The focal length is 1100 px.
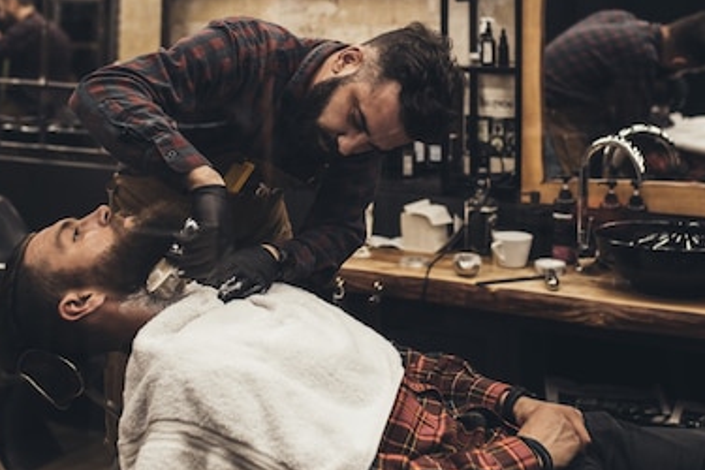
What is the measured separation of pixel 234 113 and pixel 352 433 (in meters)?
0.65

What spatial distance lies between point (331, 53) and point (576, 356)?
1.23 meters

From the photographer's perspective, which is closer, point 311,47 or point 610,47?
point 311,47

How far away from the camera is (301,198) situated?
227cm

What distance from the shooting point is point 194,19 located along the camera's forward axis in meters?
2.73

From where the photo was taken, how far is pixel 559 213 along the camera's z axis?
3.20 metres

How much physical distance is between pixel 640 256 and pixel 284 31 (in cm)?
109

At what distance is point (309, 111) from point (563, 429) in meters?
0.80

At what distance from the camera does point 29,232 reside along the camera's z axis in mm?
2402

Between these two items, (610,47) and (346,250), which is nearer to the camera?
(346,250)

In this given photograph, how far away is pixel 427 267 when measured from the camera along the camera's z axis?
305cm

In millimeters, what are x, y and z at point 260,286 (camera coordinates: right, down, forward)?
(-176, 98, 2124)

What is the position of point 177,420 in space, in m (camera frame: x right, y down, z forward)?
(-0.29, 0.31, 1.88)

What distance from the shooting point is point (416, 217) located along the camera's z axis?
3.22m

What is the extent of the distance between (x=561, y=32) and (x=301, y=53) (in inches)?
47.7

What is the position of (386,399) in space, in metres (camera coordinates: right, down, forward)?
(0.07, 0.32, 2.15)

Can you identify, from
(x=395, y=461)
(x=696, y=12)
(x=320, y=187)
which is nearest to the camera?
(x=395, y=461)

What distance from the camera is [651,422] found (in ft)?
9.43

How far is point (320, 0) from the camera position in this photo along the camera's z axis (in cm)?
310

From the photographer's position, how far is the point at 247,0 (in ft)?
9.88

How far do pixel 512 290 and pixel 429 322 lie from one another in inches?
9.5

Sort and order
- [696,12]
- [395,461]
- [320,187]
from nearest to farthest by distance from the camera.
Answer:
1. [395,461]
2. [320,187]
3. [696,12]

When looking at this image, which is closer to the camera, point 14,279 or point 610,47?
point 14,279
